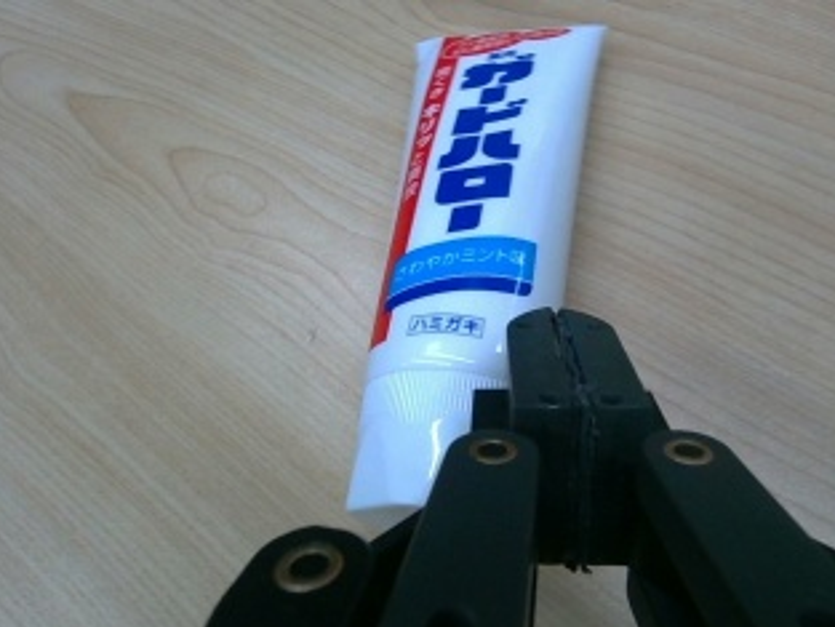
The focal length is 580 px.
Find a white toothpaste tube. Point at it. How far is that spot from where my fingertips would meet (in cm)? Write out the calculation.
Where the fingertips would meet: at (551, 353), depth ≈ 11.2 cm
White toothpaste tube: at (505, 84), depth ≈ 16.2 cm
Ahead = object depth - fingertip depth = 16.2 - 11.2 = 5.0 cm
Right of the fingertips ≈ -0.9 cm
Down from the fingertips ≈ -7.2 cm
Straight-line distance = sqrt(ahead^2 + right^2 + down^2) = sqrt(5.0^2 + (-0.9)^2 + (-7.2)^2) = 8.8 cm
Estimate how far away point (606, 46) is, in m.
0.19
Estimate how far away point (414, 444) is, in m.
0.12
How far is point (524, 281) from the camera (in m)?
0.14
